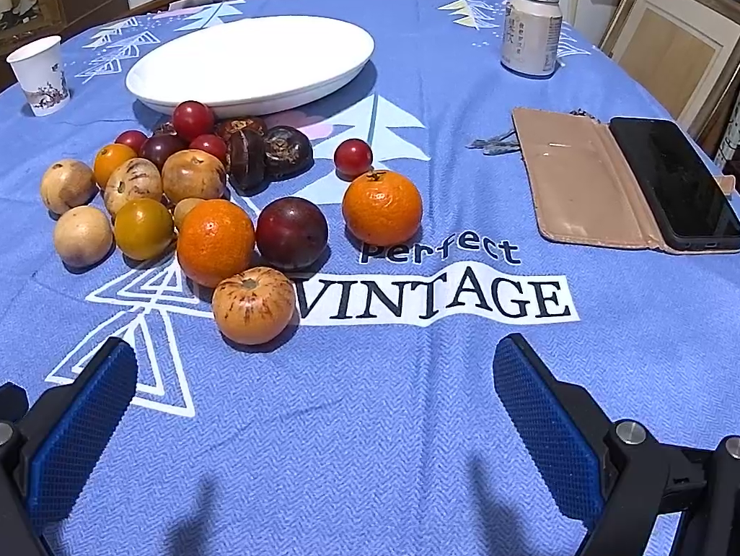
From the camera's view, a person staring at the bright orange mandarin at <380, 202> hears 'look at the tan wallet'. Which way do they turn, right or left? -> right
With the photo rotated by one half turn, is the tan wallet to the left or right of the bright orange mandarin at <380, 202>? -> left
